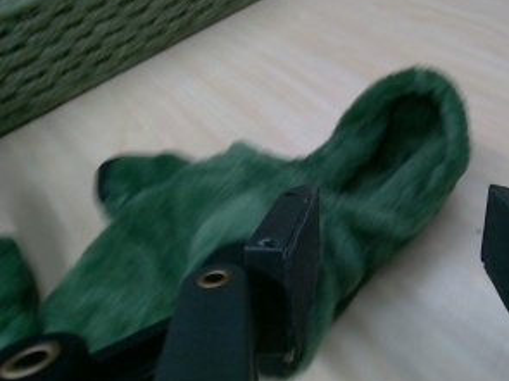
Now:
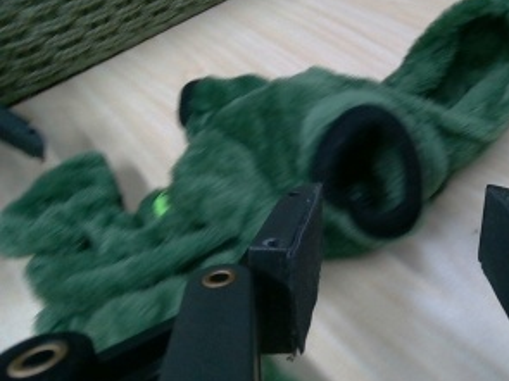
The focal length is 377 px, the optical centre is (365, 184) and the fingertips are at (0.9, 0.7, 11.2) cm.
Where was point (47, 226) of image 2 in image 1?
out of view
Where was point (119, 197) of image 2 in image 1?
[30, 286]
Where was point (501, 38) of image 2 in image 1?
[430, 114]
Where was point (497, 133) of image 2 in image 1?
[420, 226]
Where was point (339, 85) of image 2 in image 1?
[247, 178]
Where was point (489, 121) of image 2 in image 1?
[408, 217]
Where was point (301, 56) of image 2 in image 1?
[244, 111]
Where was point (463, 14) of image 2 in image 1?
[388, 91]
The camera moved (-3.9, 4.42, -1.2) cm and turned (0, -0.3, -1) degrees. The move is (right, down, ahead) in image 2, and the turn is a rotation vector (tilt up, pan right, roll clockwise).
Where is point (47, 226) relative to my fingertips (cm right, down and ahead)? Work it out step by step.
In image 1: out of view, so can't triangulate
Depth ≈ 18.1 cm
Right of the camera ≈ -15.4 cm
Down from the camera ≈ 2.1 cm
Offset = (right, down, depth) - fingertips = (-15.4, 2.1, 18.1) - (0.9, 0.7, 11.2) = (-16.3, 1.4, 6.9) cm
Is that point where the fingertips would close? no
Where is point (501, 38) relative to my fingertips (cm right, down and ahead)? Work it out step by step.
In image 1: (430, 114)
Lens distortion: small
With the camera's turn undone = (430, 114) rotated by (0, 0.3, 1) degrees = (433, 115)
Disparity in y = 115 - 38 = 77 px
Pixels from centre = 115 - 184 = -69 px
Depth = (focal length × move down - pixels from centre × move ahead) / disparity = (377 × 4.42 - (-69) × (-1.2)) / 77 = (1666.34 - 82.8) / 77 = 1583.54 / 77 = 20.6 cm
Right of the camera = (x - centre x) × depth / focal length = (501 - 365) × 20.6 / 377 = 7.4 cm
Down from the camera = (y - centre y) × depth / focal length = (38 - 184) × 20.6 / 377 = -8.0 cm
Offset = (right, down, depth) - fingertips = (7.4, -8.0, 20.6) - (0.9, 0.7, 11.2) = (6.5, -8.7, 9.4) cm
Is that point where the fingertips would close? no
